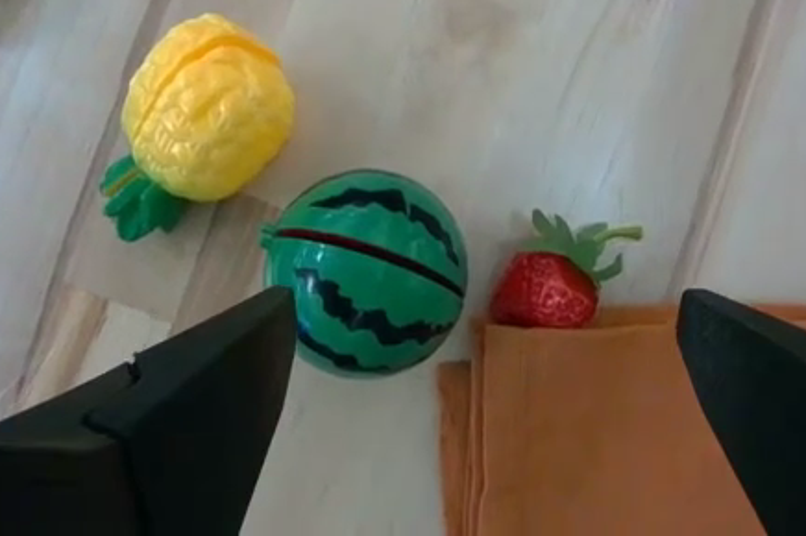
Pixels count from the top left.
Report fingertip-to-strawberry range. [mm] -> 82
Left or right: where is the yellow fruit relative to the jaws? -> left
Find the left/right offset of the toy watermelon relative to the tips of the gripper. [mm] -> 28 left
